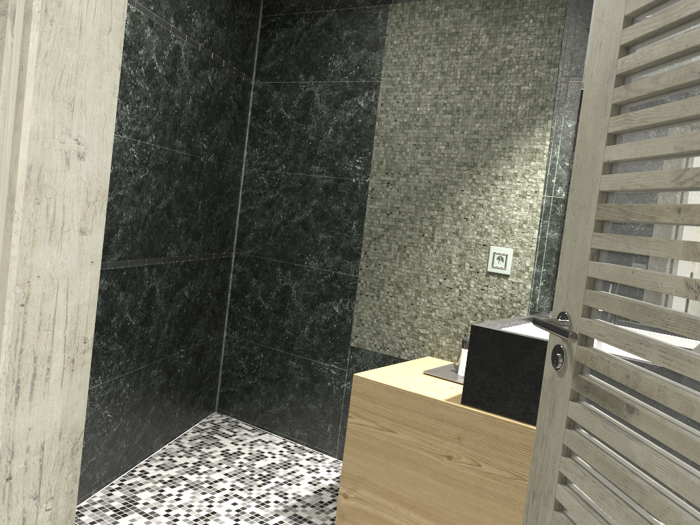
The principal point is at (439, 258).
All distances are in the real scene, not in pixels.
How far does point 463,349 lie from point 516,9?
5.56 ft

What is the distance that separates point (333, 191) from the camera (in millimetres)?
3524

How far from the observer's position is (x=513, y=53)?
2.96 metres

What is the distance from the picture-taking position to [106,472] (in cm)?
280

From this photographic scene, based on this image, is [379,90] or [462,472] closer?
[462,472]

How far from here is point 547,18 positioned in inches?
113

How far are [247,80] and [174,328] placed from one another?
162cm

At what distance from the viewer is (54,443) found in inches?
29.1

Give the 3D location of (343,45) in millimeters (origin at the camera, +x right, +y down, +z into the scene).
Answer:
(-563, -1249, 3510)

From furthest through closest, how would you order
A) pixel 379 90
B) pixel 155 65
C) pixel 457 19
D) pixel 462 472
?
pixel 379 90 > pixel 457 19 > pixel 155 65 > pixel 462 472

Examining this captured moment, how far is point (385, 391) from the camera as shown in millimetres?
2532

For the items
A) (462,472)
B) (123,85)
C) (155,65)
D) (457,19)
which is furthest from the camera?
(457,19)

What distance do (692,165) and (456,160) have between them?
2.07m

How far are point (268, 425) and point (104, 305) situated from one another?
4.82 ft

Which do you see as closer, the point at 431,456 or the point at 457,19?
the point at 431,456

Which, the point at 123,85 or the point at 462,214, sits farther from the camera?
the point at 462,214

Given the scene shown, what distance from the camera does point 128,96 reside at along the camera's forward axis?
8.47 feet

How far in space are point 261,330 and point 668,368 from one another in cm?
314

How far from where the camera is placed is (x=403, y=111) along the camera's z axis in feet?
10.8

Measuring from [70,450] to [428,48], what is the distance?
2.82 m

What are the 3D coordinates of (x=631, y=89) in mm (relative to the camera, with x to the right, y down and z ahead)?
(413, -361, 1282)

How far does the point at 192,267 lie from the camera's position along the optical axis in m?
3.39

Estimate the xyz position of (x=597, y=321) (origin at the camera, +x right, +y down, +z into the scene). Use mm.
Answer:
(352, 142, 1335)
